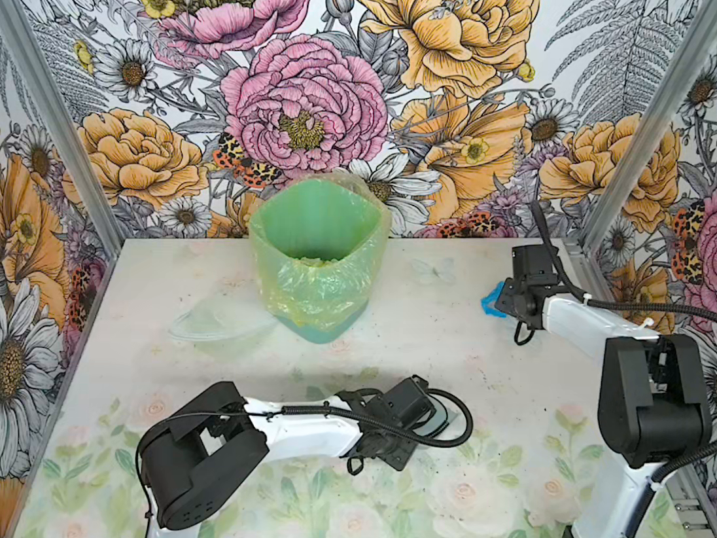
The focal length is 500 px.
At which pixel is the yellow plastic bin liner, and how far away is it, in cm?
(319, 242), 107.3 cm
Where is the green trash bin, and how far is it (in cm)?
(320, 243), 107.2 cm
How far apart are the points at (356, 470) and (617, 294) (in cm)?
82.6
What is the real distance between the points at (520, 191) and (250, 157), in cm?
62.7
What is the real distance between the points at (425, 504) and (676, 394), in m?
0.45
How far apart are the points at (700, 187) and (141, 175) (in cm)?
112.5
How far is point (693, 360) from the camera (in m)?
0.54
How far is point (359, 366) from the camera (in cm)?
101.3
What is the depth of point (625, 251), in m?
1.15
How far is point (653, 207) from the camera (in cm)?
104.9
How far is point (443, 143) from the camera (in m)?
1.06
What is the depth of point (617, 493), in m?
0.59
